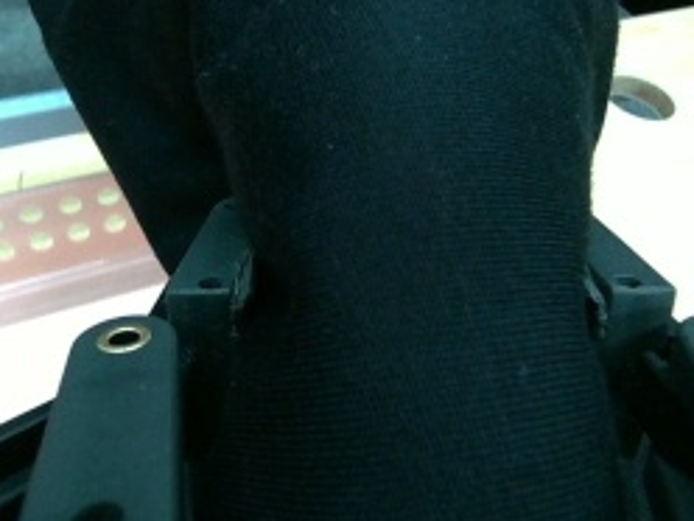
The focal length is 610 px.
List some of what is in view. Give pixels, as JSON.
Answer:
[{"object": "black cloth garment", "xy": [395, 219]}]

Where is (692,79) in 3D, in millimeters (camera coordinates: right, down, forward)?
(251, -132, 434)

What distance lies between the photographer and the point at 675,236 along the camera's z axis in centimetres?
33.1

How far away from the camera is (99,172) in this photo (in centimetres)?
24.4

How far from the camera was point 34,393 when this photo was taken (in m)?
0.234

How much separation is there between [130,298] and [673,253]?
0.275 m

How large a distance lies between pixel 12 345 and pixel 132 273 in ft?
0.181

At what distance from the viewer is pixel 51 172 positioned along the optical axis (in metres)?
0.245

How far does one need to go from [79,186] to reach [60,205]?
1.1 centimetres

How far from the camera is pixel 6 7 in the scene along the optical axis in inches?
57.03

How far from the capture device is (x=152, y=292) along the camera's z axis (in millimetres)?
267

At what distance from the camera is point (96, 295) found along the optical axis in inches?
10.31

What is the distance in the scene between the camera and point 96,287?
26.4cm

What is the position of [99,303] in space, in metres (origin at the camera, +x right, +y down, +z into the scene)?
(-0.106, 0.018, 0.260)
